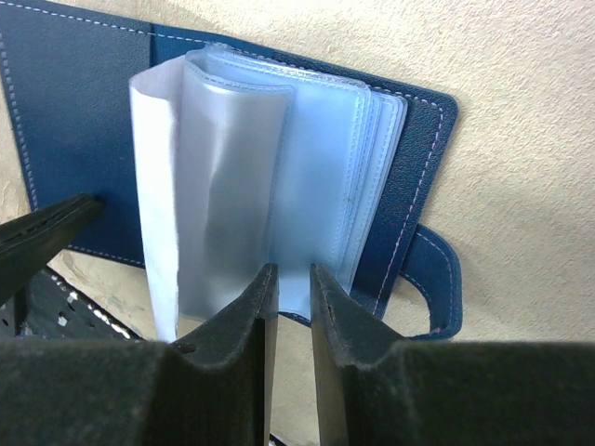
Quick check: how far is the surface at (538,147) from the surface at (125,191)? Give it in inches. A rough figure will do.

roughly 6 inches

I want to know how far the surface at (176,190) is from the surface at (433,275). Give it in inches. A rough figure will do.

Around 3 inches.

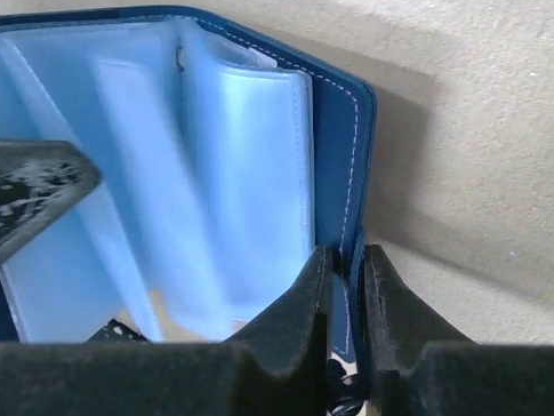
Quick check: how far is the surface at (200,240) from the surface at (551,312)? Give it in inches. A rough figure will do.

roughly 4 inches

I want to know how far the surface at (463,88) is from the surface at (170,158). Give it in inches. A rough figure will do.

Around 3 inches.

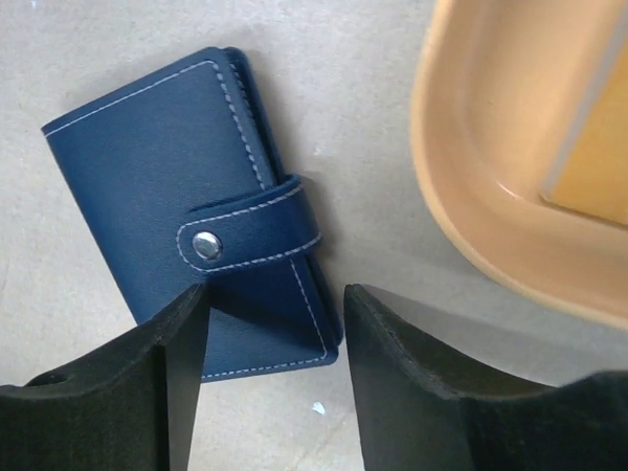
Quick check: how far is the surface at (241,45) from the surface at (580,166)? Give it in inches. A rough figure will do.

roughly 4 inches

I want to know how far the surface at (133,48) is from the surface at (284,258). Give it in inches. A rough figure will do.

Around 3 inches.

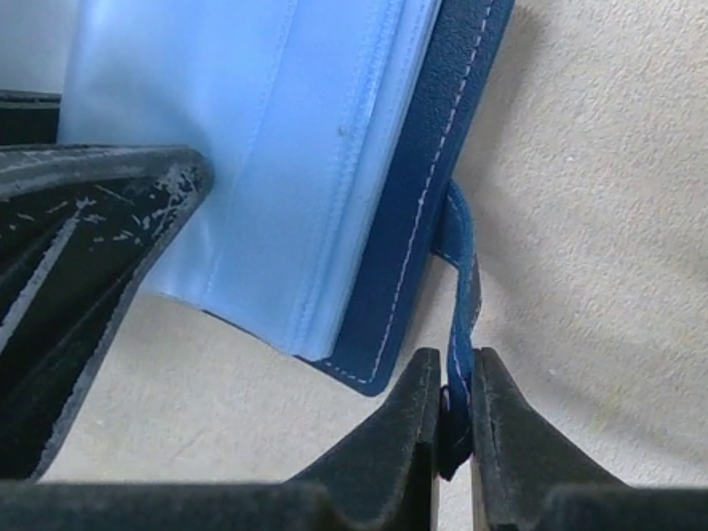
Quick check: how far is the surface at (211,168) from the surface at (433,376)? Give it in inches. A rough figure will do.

roughly 3 inches

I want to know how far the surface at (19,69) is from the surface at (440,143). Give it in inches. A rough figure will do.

Around 4 inches.

